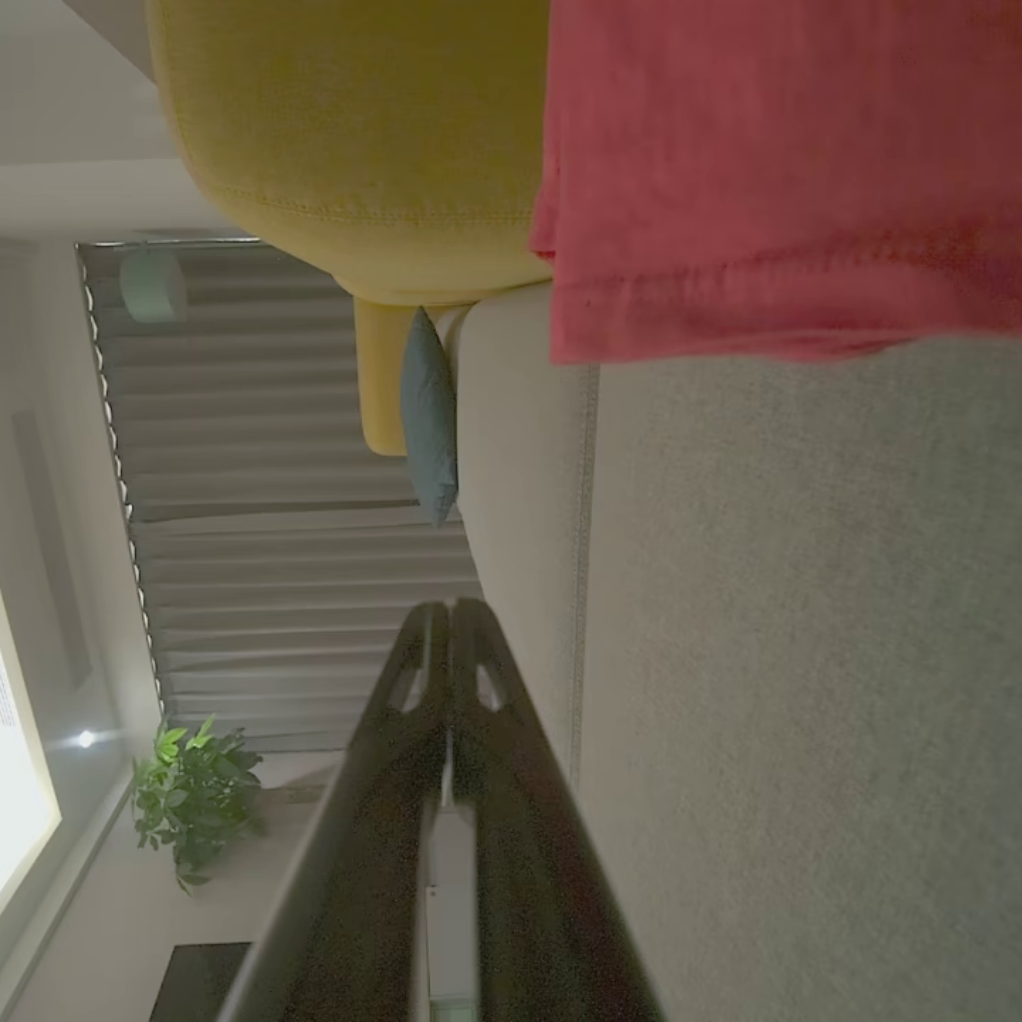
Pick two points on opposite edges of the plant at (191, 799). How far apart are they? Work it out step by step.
True size ≈ 73.4 cm
Edge pixels: (141, 845), (246, 750)
Size in the image = √((246 − 141)² + (845 − 750)²) = 142 px
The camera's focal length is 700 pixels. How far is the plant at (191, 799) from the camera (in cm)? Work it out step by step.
Depth = focal length × true size / size in the image = 700 × 73.4 / 142 = 361.8 cm
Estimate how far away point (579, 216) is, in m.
0.147
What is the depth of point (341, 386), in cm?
376.4
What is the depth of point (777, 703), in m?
0.211
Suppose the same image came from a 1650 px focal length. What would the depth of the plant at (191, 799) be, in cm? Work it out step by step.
Depth = focal length × true size / size in the image = 1650 × 73.4 / 142 = 852.9 cm
